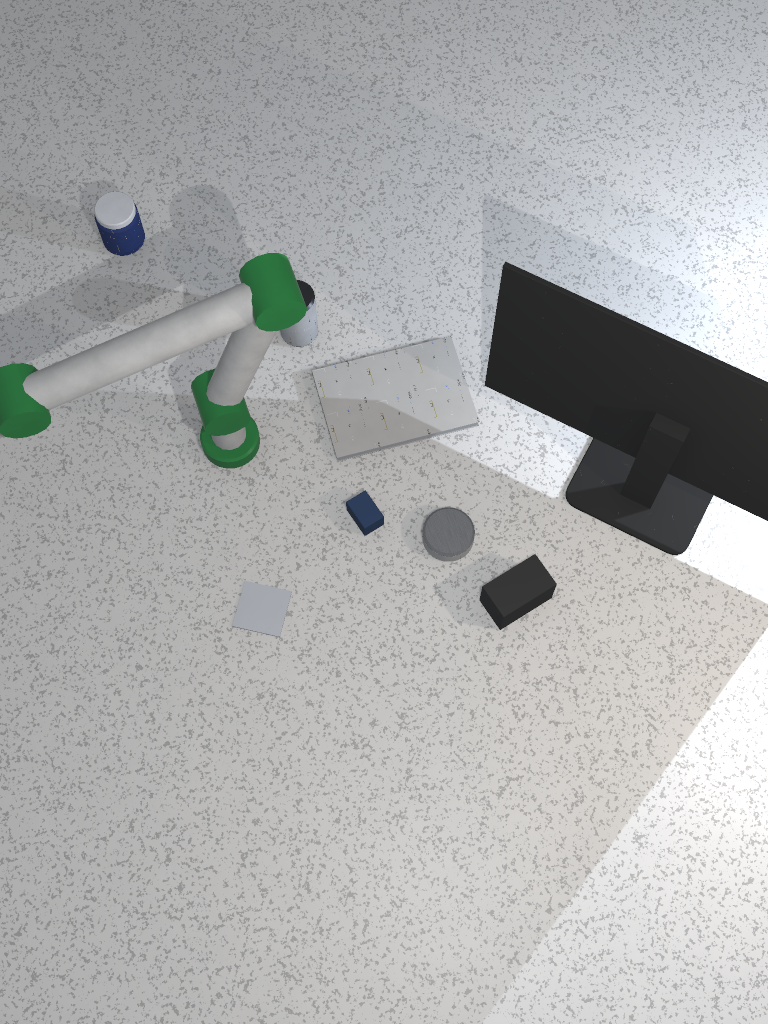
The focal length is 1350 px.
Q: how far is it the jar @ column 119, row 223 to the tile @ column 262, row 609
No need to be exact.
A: 0.7 meters
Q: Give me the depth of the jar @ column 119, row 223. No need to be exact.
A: 2.3 meters
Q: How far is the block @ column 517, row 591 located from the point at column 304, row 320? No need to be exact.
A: 0.6 meters
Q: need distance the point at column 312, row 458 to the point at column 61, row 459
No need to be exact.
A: 0.4 meters
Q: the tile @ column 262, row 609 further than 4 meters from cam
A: Nope
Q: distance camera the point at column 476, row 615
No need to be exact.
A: 2.2 meters
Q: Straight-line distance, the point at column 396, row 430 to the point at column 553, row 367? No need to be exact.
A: 0.3 meters
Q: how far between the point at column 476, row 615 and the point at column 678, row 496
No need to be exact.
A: 0.4 meters
